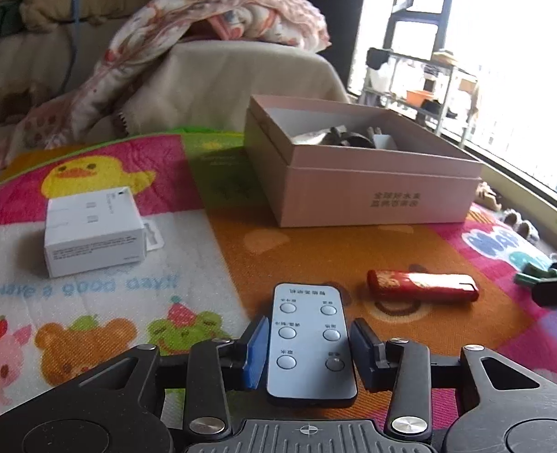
For this photo, is the grey remote at pixel (310,344) or the spot at pixel (387,104) closer to the camera?

The grey remote at pixel (310,344).

depth of the spot at pixel (498,378)
Report lengths in inches. No need to be exact.

3 inches.

How far back from the lens is the spot at pixel (548,101) in inches? No need to be exact.

67 inches.

I need to know if the spot at pixel (208,239) is closer than 5.1 inches to the camera. Answer yes or no.

No.

Which is nearer to us in this shot, the spot at pixel (465,68) or the spot at pixel (286,139)?

The spot at pixel (286,139).

At what distance from the camera does the spot at pixel (390,84) appear in inches? No need to be exact.

102 inches.

Please determine how far apart the spot at pixel (465,68) and the grey remote at pixel (310,344) are. Report lengths in inches. No need to be exact.

91 inches.

